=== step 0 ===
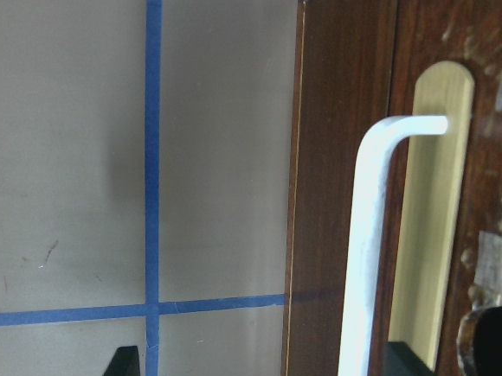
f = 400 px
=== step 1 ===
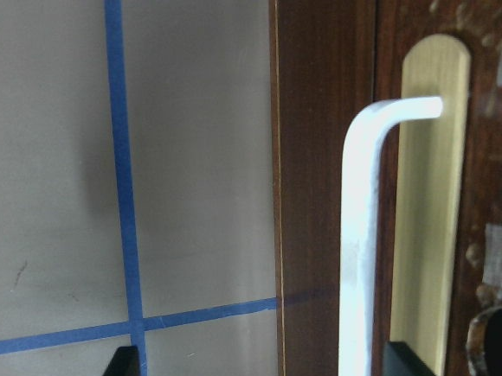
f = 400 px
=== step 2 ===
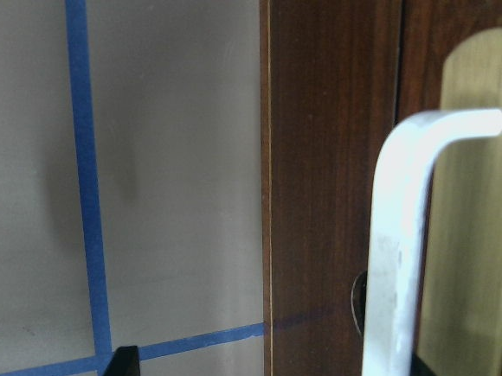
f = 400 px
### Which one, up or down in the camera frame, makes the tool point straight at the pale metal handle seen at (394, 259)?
It's up.

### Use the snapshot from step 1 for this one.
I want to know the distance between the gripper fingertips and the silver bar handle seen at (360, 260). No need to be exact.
Around 0.05 meters to the silver bar handle seen at (360, 260).

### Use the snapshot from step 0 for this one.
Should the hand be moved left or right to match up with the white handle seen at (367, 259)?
right

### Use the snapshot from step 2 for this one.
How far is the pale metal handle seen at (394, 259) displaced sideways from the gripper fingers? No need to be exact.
Should be 0.04 meters to the right.

